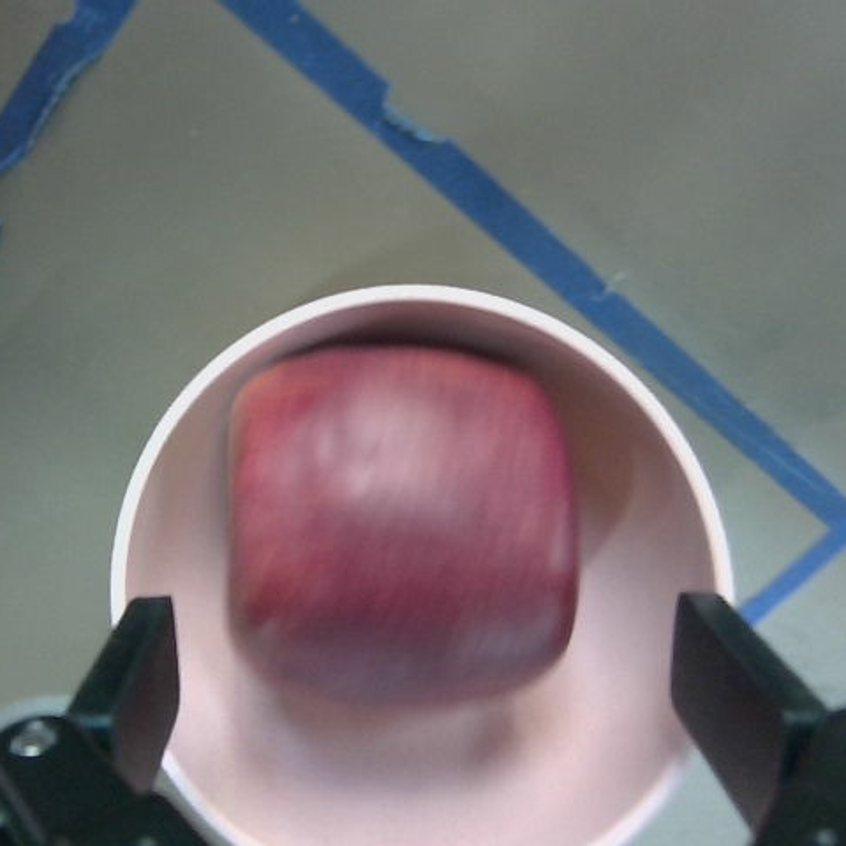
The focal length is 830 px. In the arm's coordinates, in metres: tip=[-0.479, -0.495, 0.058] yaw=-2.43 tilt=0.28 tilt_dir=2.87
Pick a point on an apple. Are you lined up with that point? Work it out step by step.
Apple: pixel (404, 536)
Going straight down, the gripper lands at: (421, 620)
Error right in the picture ~ -0.004 m
Error up in the picture ~ 0.020 m
Picture right, in the arm's axes = (cos(yaw), sin(yaw)) = (cos(-2.43), sin(-2.43)) = (-0.757, -0.653)
Picture up, in the arm's axes = (-sin(yaw), cos(yaw)) = (0.653, -0.757)
Move = error right * picture right + error up * picture up = -0.004 * (-0.757, -0.653) + 0.020 * (0.653, -0.757) = (0.016, -0.013) m
New position = tip + move = (-0.479, -0.495) + (0.016, -0.013) = (-0.463, -0.508) m
Length of the move = sqrt(0.016**2 + (-0.013)**2) = 0.021 m
Lined up (within 0.02 m)? 0.021 >= 0.02, so no
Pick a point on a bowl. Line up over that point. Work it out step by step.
Bowl: pixel (564, 762)
Going straight down, the gripper lands at: (421, 620)
Error right in the picture ~ 0.032 m
Error up in the picture ~ -0.042 m
Picture right, in the arm's axes = (cos(yaw), sin(yaw)) = (cos(-2.43), sin(-2.43)) = (-0.757, -0.653)
Picture up, in the arm's axes = (-sin(yaw), cos(yaw)) = (0.653, -0.757)
Move = error right * picture right + error up * picture up = 0.032 * (-0.757, -0.653) + (-0.042) * (0.653, -0.757) = (-0.052, 0.011) m
New position = tip + move = (-0.479, -0.495) + (-0.052, 0.011) = (-0.531, -0.484) m
Length of the move = sqrt((-0.052)**2 + 0.011**2) = 0.053 m
Lined up before the move (within 0.02 m)? 0.053 >= 0.02, so no
